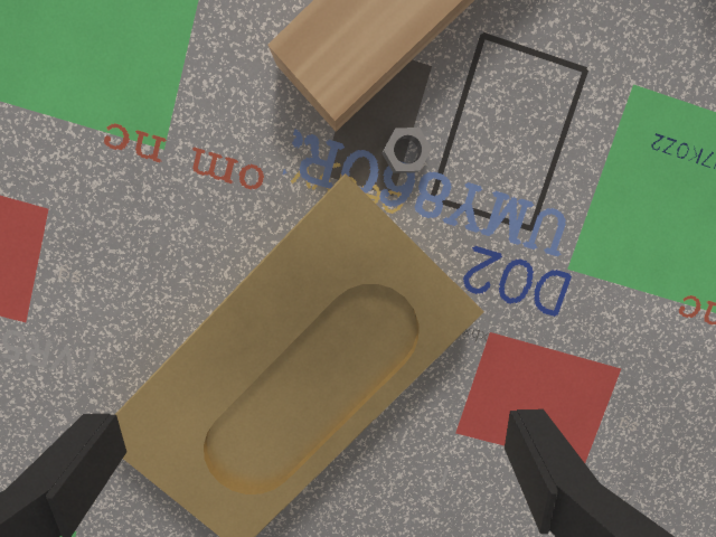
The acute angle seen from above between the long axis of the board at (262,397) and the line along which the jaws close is 45 degrees.
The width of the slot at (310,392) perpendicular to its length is 2.9 cm.
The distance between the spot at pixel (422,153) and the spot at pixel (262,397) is 9.0 cm.
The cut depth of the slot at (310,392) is 0.3 cm.
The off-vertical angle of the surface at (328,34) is 90 degrees.
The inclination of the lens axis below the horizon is 82 degrees.
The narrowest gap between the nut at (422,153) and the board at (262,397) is 1.2 cm.
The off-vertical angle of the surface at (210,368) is 90 degrees.
